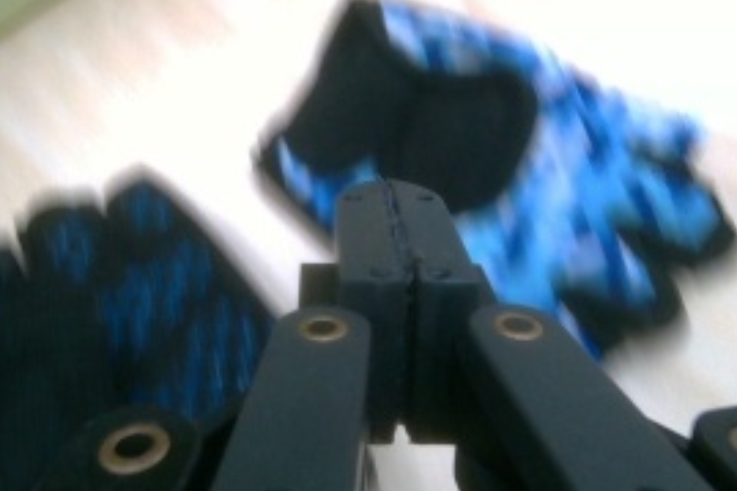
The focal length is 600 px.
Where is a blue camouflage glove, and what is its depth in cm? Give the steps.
Location: (447, 108)
Endpoints: (312, 85), (705, 260)
Apparent size = √((705 − 312)² + (260 − 85)²) = 430 px
True size ≈ 11.3 cm
Distance from the camera = focal length × true size ÷ apparent size = 600 × 11.3 ÷ 430 = 15.8 cm
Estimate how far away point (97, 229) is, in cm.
16.4
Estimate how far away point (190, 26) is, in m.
0.209
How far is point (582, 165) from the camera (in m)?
0.161
